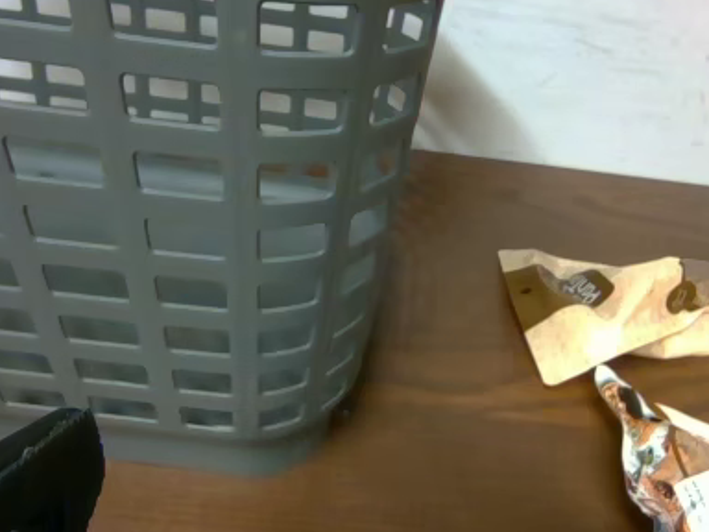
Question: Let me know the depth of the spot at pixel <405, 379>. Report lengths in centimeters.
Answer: ~34.7 cm

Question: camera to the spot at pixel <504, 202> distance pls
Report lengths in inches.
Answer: ~21.2 in

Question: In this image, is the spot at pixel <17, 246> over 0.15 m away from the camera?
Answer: Yes

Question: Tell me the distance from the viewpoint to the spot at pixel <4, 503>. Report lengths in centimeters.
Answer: ~7.9 cm

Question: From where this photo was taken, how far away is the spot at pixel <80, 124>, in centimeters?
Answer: ~17.0 cm

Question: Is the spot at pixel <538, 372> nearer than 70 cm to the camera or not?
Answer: Yes

